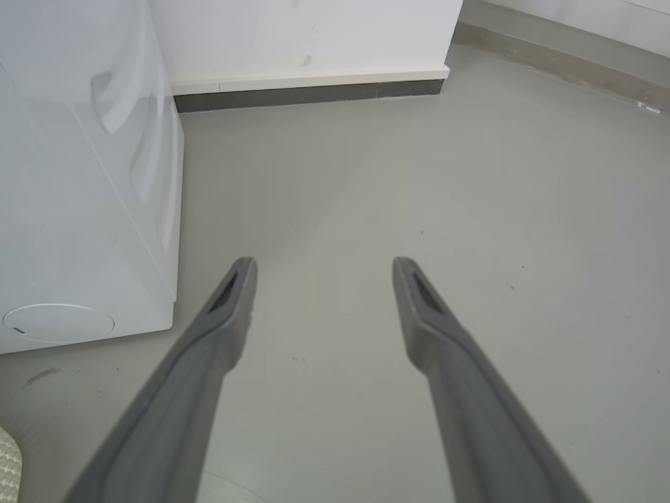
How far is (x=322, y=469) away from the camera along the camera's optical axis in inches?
16.07

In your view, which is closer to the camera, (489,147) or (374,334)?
(374,334)

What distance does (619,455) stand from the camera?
444 mm

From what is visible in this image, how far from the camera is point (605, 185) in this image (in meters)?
0.775

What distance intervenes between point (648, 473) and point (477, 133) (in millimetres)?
717

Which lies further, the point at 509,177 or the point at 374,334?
the point at 509,177

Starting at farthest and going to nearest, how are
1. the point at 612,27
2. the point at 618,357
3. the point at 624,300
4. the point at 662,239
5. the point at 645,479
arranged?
1. the point at 612,27
2. the point at 662,239
3. the point at 624,300
4. the point at 618,357
5. the point at 645,479

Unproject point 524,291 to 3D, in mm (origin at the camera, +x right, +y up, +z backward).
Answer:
(315, -67, -587)

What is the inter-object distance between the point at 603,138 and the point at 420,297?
1.080 meters

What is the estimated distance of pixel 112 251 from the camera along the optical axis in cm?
32.0

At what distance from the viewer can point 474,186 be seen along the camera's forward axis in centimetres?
74.2

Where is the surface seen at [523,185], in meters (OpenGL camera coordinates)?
(0.403, 0.142, -0.753)

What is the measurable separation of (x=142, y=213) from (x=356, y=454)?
1.274 ft

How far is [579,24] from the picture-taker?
4.100 feet

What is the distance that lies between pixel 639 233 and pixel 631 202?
9.6 cm

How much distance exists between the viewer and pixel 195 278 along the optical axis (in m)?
0.559

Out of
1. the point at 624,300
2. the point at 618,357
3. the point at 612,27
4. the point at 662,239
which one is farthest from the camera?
the point at 612,27

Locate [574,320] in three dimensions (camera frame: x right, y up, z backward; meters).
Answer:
(0.382, -0.110, -0.560)

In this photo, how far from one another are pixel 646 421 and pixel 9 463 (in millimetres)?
789

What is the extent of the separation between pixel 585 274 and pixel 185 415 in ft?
2.385

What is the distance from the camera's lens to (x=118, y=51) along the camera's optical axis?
0.390m

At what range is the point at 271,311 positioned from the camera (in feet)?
1.738
